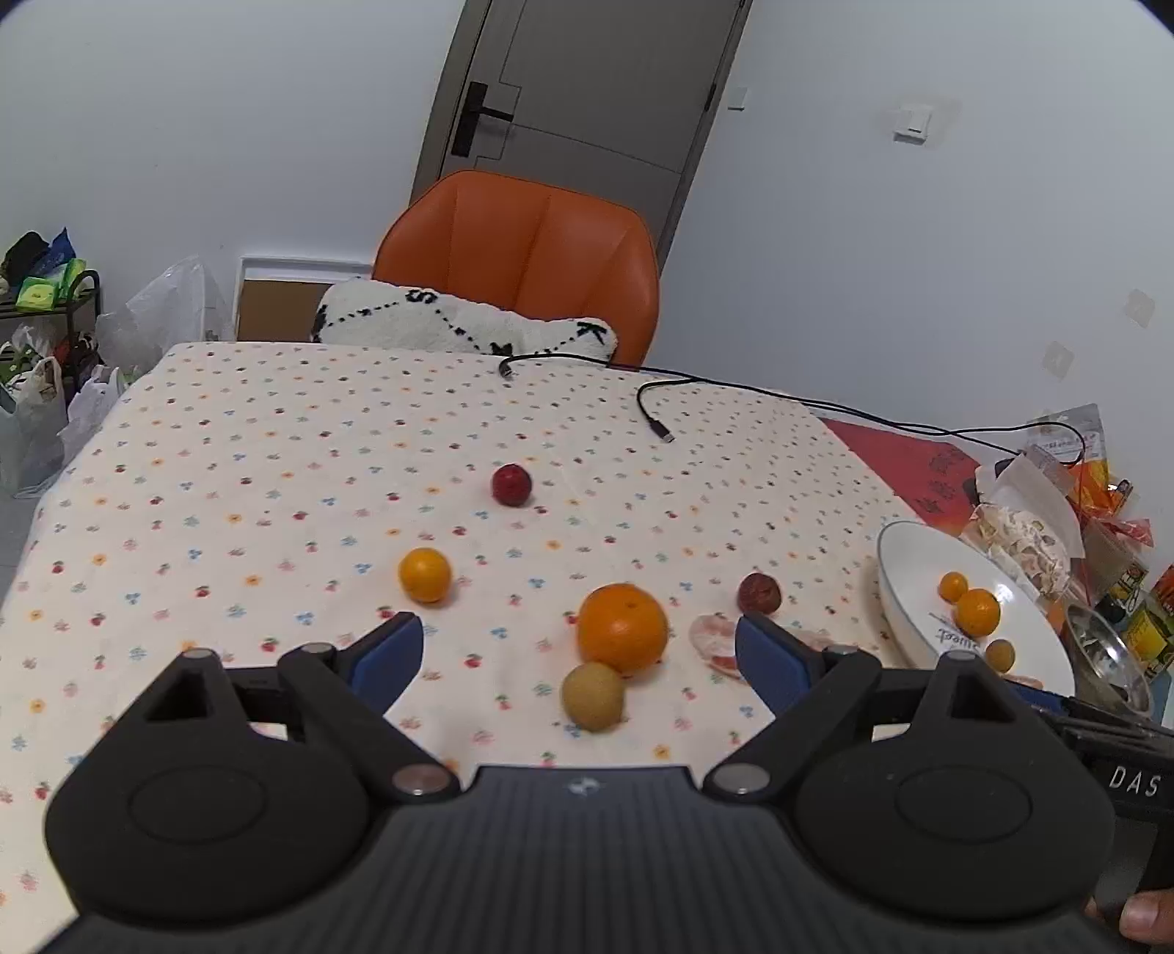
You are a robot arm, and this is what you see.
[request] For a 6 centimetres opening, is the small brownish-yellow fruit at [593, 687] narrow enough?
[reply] Yes.
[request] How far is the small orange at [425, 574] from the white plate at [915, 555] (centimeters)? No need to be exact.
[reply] 36
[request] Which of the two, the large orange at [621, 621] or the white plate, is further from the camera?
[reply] white plate
